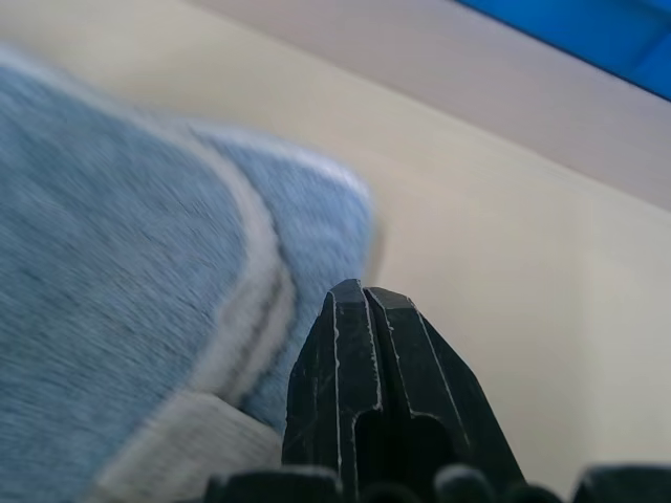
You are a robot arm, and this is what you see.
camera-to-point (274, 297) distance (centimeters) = 10.0
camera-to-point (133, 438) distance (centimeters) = 7.9
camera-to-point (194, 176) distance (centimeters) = 11.7
